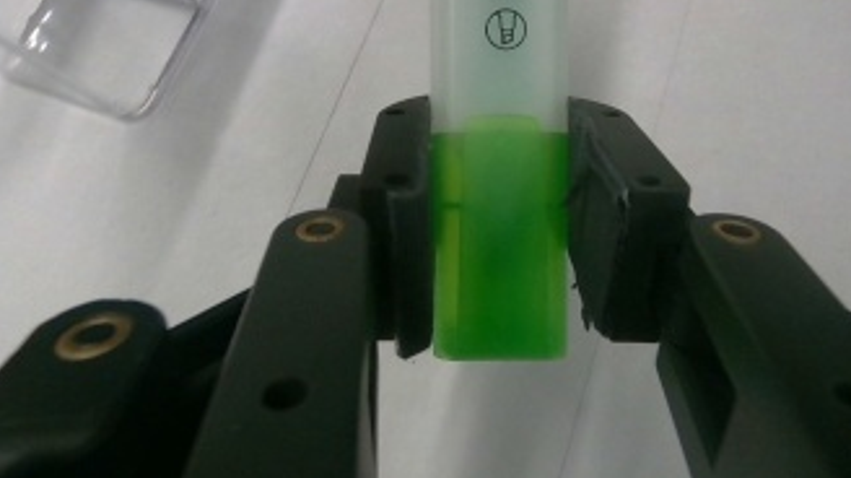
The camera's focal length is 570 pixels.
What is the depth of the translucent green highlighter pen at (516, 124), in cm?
9.3
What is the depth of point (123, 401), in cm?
5.4
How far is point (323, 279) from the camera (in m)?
0.07
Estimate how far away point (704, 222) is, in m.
0.08
